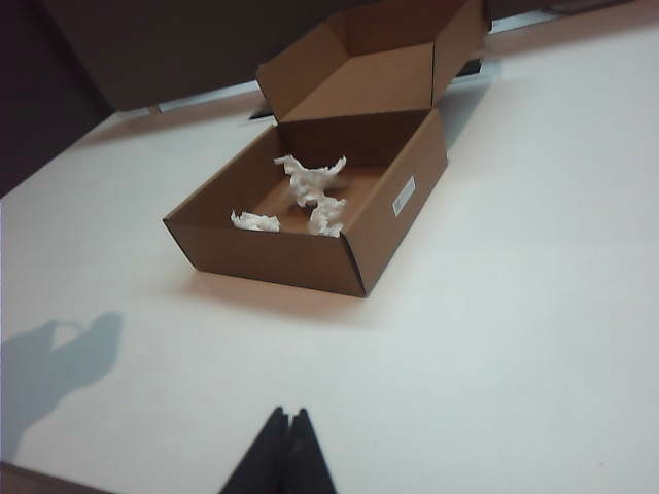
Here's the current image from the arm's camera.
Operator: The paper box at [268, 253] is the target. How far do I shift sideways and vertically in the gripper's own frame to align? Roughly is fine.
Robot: Left: 51mm, then down: 124mm.
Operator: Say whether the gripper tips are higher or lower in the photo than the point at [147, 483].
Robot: Higher.
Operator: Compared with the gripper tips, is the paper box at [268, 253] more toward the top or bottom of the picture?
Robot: Top.
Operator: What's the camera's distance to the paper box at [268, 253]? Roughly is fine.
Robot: 382mm.
